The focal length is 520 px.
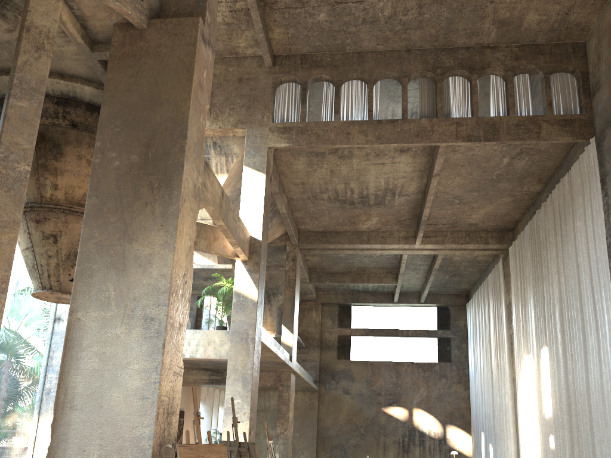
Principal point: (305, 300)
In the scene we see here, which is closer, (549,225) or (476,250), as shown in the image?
(549,225)

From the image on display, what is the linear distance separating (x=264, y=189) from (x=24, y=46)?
26.0 feet

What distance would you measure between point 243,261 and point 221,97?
15.5 ft

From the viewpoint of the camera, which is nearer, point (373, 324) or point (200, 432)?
point (200, 432)

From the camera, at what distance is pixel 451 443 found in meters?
27.0

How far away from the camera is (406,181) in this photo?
53.3 feet

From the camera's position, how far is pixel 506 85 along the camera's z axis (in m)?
13.3

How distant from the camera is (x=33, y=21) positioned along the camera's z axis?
18.5ft

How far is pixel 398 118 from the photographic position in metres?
20.3

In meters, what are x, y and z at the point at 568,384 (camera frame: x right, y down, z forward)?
(6.85, 2.22, 13.66)

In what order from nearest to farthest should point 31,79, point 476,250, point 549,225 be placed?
point 31,79, point 549,225, point 476,250

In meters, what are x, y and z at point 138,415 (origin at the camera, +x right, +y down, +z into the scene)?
(-1.64, 1.14, 5.17)

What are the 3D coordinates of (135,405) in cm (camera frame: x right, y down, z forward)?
(-168, 104, 519)

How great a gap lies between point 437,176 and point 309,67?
4.58 metres

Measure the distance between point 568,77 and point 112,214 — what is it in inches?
498

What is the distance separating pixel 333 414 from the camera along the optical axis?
28.1 meters

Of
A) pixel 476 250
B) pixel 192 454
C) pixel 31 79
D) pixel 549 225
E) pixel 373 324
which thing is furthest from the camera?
pixel 373 324

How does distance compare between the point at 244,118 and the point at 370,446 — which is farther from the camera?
the point at 370,446

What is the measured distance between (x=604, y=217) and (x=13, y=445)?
5030 centimetres

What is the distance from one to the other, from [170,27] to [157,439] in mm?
4797

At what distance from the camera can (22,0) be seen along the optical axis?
5993mm

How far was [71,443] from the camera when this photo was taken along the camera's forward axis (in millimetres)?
5173

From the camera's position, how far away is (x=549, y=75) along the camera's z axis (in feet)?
43.0
